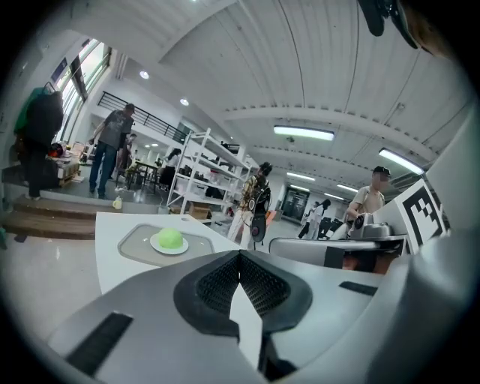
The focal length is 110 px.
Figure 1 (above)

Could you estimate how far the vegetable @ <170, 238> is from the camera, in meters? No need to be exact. The vegetable @ <170, 238> lies at roughly 0.4 metres from the camera.
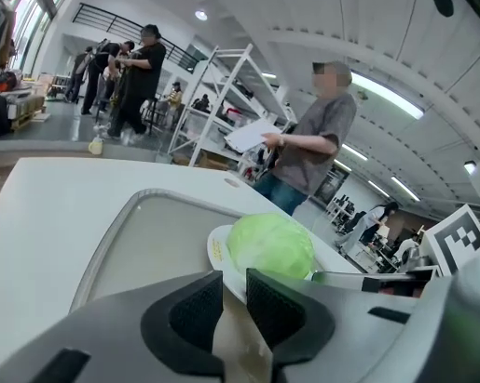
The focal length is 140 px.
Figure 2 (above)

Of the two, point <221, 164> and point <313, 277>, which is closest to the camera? Looking at point <221, 164> and point <313, 277>, what sits nearer the lens is point <313, 277>.
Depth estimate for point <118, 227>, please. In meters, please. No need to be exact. Relative to the camera, point <118, 227> sits at a depth of 0.1 metres.
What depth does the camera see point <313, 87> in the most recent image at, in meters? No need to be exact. Seen from the camera, point <313, 87> in the most recent image lies at a depth of 2.6 metres.
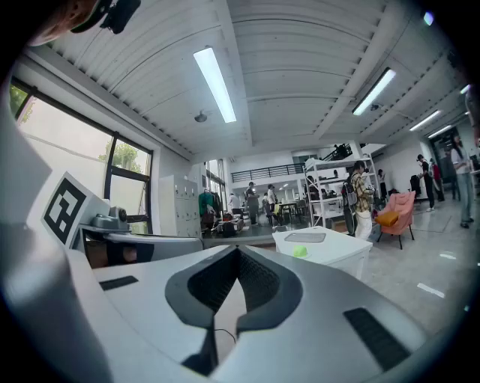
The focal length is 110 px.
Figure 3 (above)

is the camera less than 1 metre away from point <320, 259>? Yes
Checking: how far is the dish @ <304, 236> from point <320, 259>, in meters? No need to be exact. The estimated distance from point <320, 259> to the dish @ <304, 236> is 0.4 metres.
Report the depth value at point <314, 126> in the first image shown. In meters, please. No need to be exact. Judging by eye, point <314, 126> in the first image shown is 1.9 metres from the camera.
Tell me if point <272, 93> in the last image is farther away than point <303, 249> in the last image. Yes
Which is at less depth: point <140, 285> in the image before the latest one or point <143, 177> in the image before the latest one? Between point <143, 177> in the image before the latest one and point <140, 285> in the image before the latest one, the nearer to the camera turns out to be point <140, 285> in the image before the latest one.
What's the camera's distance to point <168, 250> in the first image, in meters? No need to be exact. From the lens, point <168, 250> in the first image is about 0.4 metres away.
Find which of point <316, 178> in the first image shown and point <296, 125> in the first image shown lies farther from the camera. Depth comparison of point <316, 178> in the first image shown and point <296, 125> in the first image shown: the farther is point <316, 178> in the first image shown.
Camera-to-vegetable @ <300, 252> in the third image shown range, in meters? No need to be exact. From where the picture was taken, the vegetable @ <300, 252> in the third image shown is about 0.6 metres away.
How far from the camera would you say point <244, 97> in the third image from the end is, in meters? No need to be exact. In camera coordinates, point <244, 97> in the third image from the end has a depth of 1.9 metres.
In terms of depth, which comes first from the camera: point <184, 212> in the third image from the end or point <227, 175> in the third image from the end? In the depth comparison of point <184, 212> in the third image from the end and point <227, 175> in the third image from the end, the closer one is point <184, 212> in the third image from the end.
